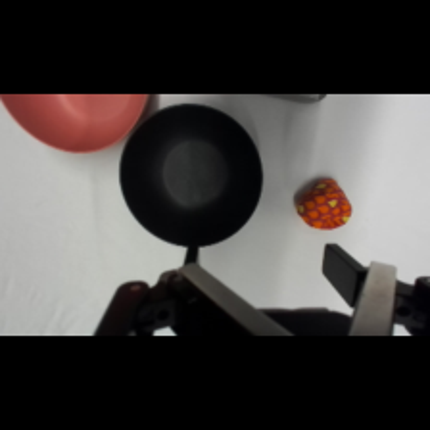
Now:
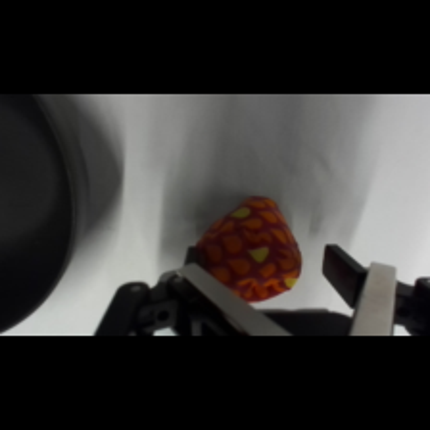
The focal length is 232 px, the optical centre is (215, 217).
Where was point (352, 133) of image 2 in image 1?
[370, 143]
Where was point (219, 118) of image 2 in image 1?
[303, 141]
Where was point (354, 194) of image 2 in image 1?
[373, 174]
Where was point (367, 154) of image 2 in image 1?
[379, 153]
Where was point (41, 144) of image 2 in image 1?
[221, 160]
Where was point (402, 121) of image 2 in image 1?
[397, 135]
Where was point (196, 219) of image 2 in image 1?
[290, 191]
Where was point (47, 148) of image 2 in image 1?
[224, 162]
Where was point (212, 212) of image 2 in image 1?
[298, 187]
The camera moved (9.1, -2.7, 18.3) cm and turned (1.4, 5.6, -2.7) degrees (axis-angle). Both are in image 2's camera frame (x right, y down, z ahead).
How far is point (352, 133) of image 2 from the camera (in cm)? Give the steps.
Same point in image 1: (370, 143)
Lens distortion: small
Corrected for the turn = (370, 143) rotated by (-1.4, -5.6, 2.7) degrees = (341, 160)
Disparity in y = 160 − 133 = 27 px
Pixels from centre = 160 − 217 = -57 px
Depth = (focal length × move down − pixels from centre × move ahead) / disparity = (232 × (-2.7) − (-57) × 18.3) / 27 = (-626.4 − (-1043.1)) / 27 = 416.7 / 27 = 15.4 cm
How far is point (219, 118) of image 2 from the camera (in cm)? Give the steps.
Same point in image 1: (303, 141)
Lens distortion: small
Corrected for the turn = (303, 141) rotated by (-1.4, -5.6, 2.7) degrees = (281, 153)
Disparity in x = 281 − 219 = 62 px
Pixels from centre = 281 − 215 = 66 px
Depth = (focal length × move right − pixels from centre × move ahead) / disparity = (232 × 9.1 − 66 × 18.3) / 62 = (2111.2 − 1207.8) / 62 = 903.4 / 62 = 14.6 cm
